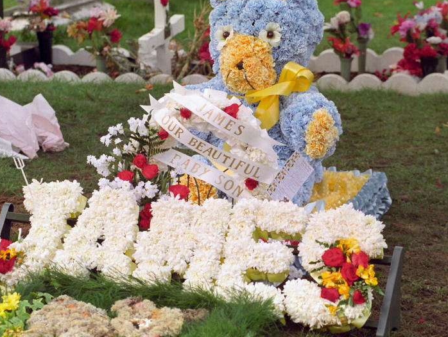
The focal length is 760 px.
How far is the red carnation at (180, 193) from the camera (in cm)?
371.9
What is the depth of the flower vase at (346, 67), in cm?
759.8
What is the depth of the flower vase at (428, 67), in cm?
739.8
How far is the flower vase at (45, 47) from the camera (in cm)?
810.2
